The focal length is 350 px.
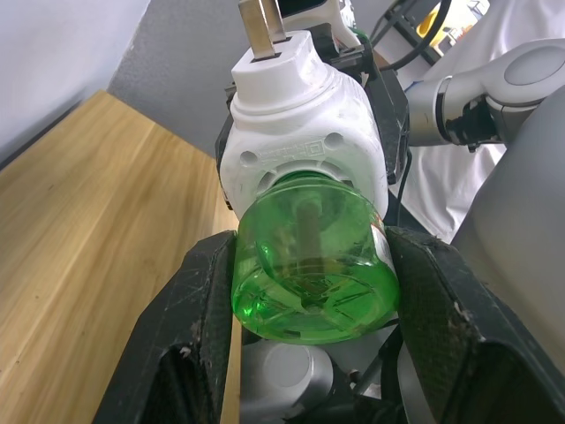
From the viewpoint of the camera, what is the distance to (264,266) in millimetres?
80

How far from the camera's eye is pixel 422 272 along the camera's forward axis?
0.074 meters

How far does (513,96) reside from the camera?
259 mm

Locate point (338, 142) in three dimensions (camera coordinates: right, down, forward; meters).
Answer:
(0.017, -0.020, 0.097)

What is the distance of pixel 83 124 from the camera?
46.3 centimetres

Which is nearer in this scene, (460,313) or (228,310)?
(460,313)

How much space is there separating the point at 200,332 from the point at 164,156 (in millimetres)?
512

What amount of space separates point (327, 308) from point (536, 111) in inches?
9.91

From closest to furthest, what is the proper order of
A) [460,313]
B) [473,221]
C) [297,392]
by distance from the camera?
[460,313]
[473,221]
[297,392]

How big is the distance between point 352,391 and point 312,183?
39.0cm

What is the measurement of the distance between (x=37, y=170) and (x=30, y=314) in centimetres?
16.5

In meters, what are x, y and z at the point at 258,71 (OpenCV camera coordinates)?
(-0.005, -0.037, 0.091)

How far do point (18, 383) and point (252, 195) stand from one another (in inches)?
9.98

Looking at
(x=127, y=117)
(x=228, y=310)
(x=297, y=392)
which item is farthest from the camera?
(x=127, y=117)

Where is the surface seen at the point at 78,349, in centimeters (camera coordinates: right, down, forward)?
(-16.3, 11.0, 28.4)

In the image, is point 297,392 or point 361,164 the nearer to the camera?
point 361,164

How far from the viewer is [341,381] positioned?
41.3 cm

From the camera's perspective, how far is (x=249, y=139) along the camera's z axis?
0.098 metres

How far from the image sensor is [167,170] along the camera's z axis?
1.687 feet

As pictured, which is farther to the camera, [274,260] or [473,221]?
[473,221]

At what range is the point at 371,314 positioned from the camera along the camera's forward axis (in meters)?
0.086

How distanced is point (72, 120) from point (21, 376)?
32.5 cm

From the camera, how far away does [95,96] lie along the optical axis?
529 millimetres
